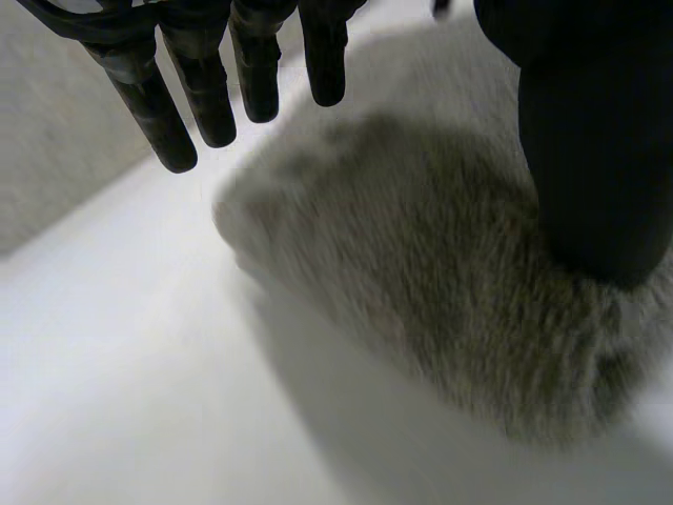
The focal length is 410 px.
sensor-to-point column 110, row 198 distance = 52.8 centimeters
point-to-point distance point column 48, row 271–point column 121, row 133 = 29.3 centimeters
point column 125, row 110 camera range = 61.1 centimeters
viewer distance to point column 142, row 178 = 52.6 centimeters
point column 121, row 133 camera range = 61.8 centimeters
camera-to-point column 118, row 143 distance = 62.2 centimeters
point column 48, row 271 camera depth = 40.9 centimeters
